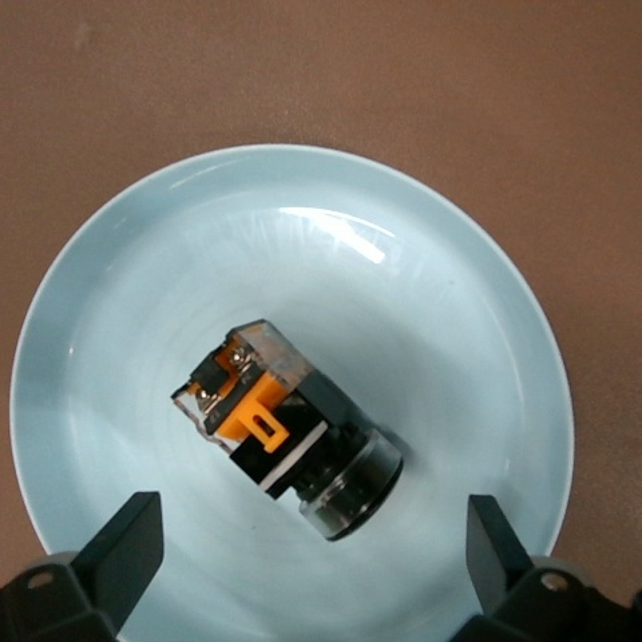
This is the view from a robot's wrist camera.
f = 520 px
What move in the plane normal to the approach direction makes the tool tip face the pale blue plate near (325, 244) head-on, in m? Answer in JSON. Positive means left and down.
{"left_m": 0.00, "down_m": -0.09}

